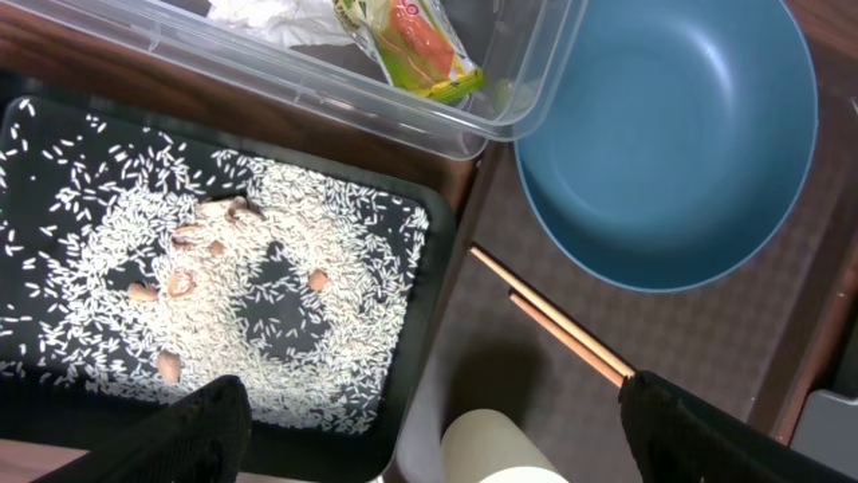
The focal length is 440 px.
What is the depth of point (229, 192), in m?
0.27
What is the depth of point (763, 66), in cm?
28.1
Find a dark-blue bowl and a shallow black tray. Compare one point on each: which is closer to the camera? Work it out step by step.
Dark-blue bowl: pixel (665, 156), depth ≈ 31.1 cm
Shallow black tray: pixel (58, 416), depth ≈ 25.5 cm
Comparison: 25.5 < 31.1
Answer: shallow black tray
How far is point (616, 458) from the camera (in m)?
0.34
